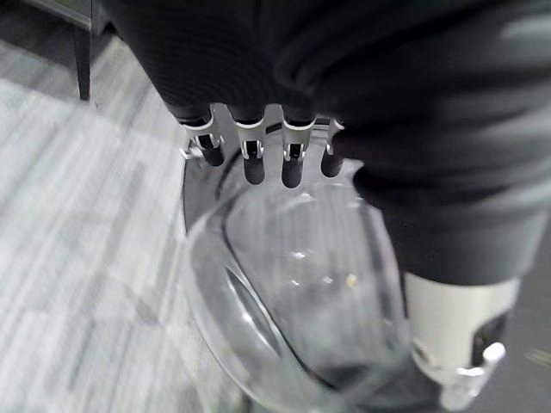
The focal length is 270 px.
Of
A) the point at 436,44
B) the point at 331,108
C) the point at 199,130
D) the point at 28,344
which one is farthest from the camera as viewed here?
the point at 28,344

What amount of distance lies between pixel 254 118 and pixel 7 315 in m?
0.58

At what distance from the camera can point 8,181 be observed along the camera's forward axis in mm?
527

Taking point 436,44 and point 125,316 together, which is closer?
point 436,44

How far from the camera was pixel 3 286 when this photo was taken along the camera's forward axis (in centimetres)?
45.7

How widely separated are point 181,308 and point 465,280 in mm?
614

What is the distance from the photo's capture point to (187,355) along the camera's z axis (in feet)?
1.84

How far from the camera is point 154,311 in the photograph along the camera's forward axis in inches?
22.12

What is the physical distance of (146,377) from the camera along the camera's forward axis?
1.665 ft

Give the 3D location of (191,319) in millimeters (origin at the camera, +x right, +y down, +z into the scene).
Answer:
(-199, 216, 594)

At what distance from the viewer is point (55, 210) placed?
1.796ft

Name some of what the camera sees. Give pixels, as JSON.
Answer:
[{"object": "dark furniture leg", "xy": [83, 60]}]

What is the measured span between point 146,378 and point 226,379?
0.16 meters

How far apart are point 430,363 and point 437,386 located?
0.050ft

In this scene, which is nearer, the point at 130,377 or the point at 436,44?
the point at 436,44

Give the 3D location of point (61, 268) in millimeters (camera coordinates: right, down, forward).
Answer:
(-419, 88, 511)

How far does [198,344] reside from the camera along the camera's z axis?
0.58 meters

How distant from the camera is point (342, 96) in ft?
0.20
